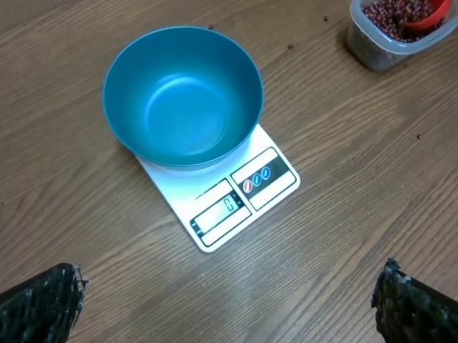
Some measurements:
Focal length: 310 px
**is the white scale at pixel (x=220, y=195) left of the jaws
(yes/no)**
Yes

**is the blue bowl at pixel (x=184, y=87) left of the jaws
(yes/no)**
Yes

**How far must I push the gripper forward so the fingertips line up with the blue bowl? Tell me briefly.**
0.330 m or so.

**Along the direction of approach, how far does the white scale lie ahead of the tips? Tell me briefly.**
Estimated 0.253 m.

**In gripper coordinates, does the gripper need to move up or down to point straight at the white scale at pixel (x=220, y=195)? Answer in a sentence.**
It's down.

